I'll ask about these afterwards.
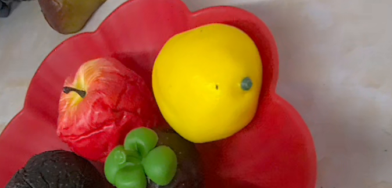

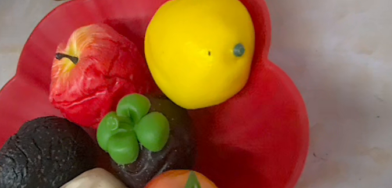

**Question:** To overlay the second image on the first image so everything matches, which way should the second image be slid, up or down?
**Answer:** down

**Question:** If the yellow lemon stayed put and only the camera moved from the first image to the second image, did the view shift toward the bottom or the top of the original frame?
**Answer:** the bottom

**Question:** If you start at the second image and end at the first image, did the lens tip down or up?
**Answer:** up

